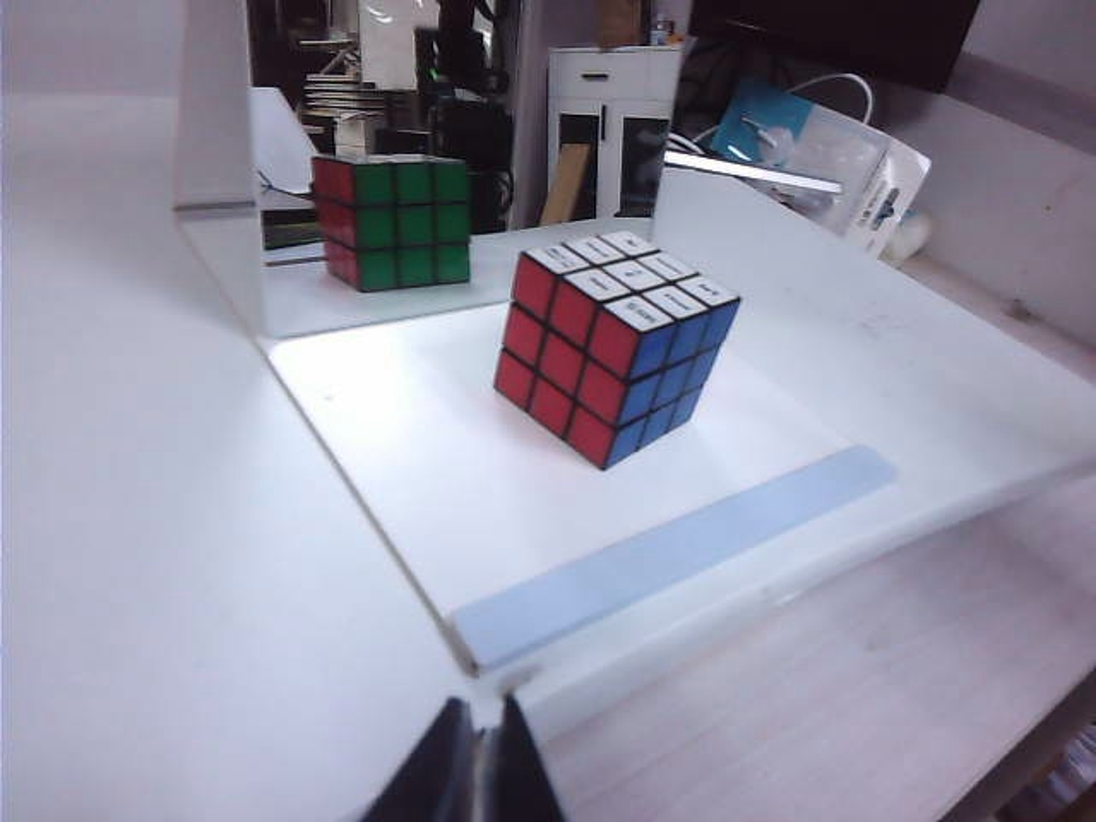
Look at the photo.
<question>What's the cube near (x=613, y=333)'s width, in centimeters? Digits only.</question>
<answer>8</answer>
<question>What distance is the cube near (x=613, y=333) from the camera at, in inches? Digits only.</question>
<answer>10</answer>
